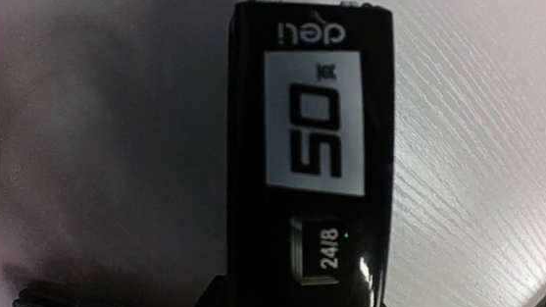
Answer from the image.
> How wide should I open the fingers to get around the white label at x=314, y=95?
0.7 inches.
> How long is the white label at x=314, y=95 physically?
1.0 inches.
